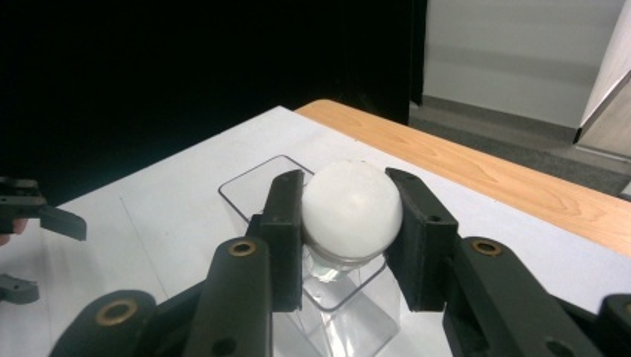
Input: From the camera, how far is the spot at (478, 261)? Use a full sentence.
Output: The camera is separated from the spot at (478, 261) by 66 millimeters.
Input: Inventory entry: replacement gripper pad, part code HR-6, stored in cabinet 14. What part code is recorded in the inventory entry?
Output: HR-6
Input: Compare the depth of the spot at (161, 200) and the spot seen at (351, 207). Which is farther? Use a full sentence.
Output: Out of the spot at (161, 200) and the spot seen at (351, 207), the one further from the camera is the spot at (161, 200).
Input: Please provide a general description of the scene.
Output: A dark gripper holds a white-topped object above a clear plastic container on a white surface with a wooden edge. Part of another dark gripper is visible at the left. The background includes a very dark area and a pale wall above a grey floor.
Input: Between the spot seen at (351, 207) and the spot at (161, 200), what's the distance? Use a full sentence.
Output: The distance of the spot seen at (351, 207) from the spot at (161, 200) is about 386 millimeters.
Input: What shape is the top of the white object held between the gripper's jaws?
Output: Round and slightly domed
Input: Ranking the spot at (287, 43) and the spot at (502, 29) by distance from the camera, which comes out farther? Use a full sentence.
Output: In terms of distance to the camera, between the spot at (287, 43) and the spot at (502, 29) the larger belongs to the spot at (502, 29).
